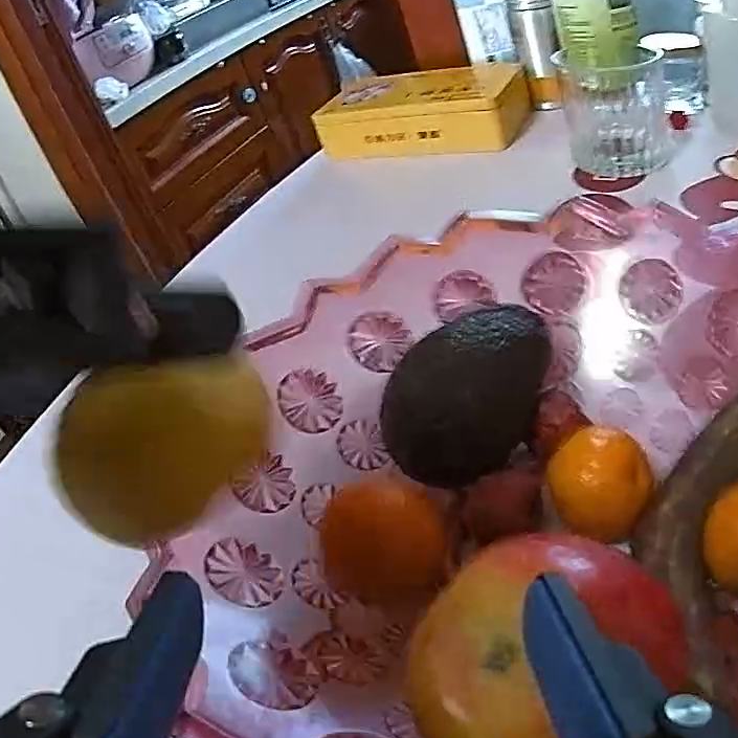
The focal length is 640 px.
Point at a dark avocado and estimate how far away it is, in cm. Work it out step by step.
Pixel: (462, 397)
Endpoints: (436, 486), (486, 308)
Apparent size = √((486 − 436)² + (486 − 308)²) = 185 px
True size ≈ 7.2 cm
Depth = focal length × true size ÷ apparent size = 640 × 7.2 ÷ 185 = 24.9 cm
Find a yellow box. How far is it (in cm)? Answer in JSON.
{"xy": [444, 108], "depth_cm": 49.1}
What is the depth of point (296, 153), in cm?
163.6
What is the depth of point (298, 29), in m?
1.536
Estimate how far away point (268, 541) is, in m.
0.233
